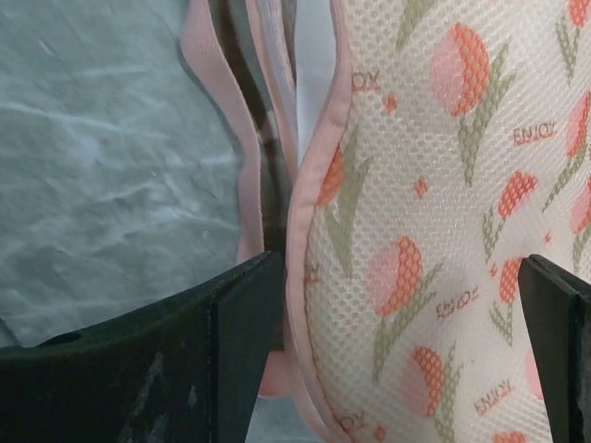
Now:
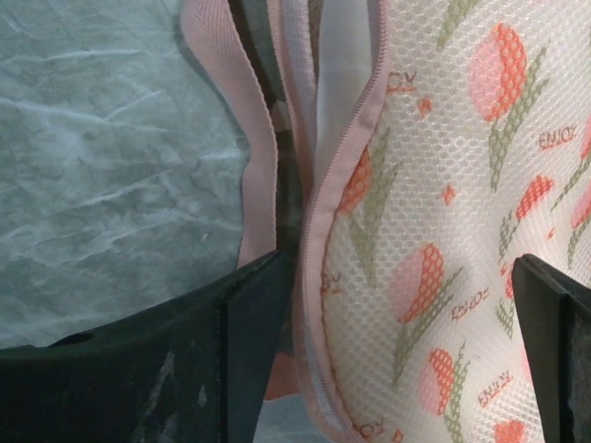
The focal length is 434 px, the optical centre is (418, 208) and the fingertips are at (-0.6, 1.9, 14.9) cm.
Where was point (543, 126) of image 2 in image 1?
[516, 121]
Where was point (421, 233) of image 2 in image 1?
[396, 226]
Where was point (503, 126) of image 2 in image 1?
[472, 121]
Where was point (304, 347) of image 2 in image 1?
[289, 339]
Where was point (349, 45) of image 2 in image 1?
[318, 52]
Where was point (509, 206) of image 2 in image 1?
[488, 201]
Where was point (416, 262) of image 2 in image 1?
[392, 255]
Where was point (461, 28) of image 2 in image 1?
[419, 29]
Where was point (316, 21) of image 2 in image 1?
[292, 34]
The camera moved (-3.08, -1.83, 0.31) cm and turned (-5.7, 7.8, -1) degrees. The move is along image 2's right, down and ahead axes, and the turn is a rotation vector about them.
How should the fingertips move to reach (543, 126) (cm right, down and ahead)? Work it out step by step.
Match in image 1: (516, 121)
Lens distortion: small
Corrected for the turn = (516, 121) rotated by (5.7, -7.8, 1) degrees = (459, 79)
Disparity in x = 459 − 543 = -84 px
Pixels from centre = 459 − 418 = 41 px
Depth = (focal length × move right − pixels from centre × move ahead) ÷ disparity = (434 × (-3.08) − 41 × 0.31) ÷ (-84) = (-1336.72 − 12.71) ÷ (-84) = -1349.43 ÷ (-84) = 16.1 cm
Right of the camera = (x − centre x) × depth ÷ focal length = (543 − 418) × 16.1 ÷ 434 = 4.6 cm
Down from the camera = (y − centre y) × depth ÷ focal length = (126 − 208) × 16.1 ÷ 434 = -3.0 cm
From the fingertips = (right, down, depth) − fingertips = (4.6, -3.0, 16.1) − (-0.6, 1.9, 14.9) = (5.2, -4.9, 1.2) cm
If I closed now, would that point be between the fingertips? no
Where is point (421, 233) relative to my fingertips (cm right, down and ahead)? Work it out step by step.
Match in image 1: (396, 226)
Lens distortion: small
Corrected for the turn = (396, 226) rotated by (5.7, -7.8, 1) degrees = (336, 182)
Disparity in x = 336 − 421 = -85 px
Pixels from centre = 336 − 418 = -82 px
Depth = (focal length × move right − pixels from centre × move ahead) ÷ disparity = (434 × (-3.08) − (-82) × 0.31) ÷ (-85) = (-1336.72 − (-25.42)) ÷ (-85) = -1311.3 ÷ (-85) = 15.4 cm
Right of the camera = (x − centre x) × depth ÷ focal length = (421 − 418) × 15.4 ÷ 434 = 0.1 cm
Down from the camera = (y − centre y) × depth ÷ focal length = (233 − 208) × 15.4 ÷ 434 = 0.9 cm
From the fingertips = (right, down, depth) − fingertips = (0.1, 0.9, 15.4) − (-0.6, 1.9, 14.9) = (0.7, -1.0, 0.5) cm
If I closed now, would that point be between the fingertips? maybe
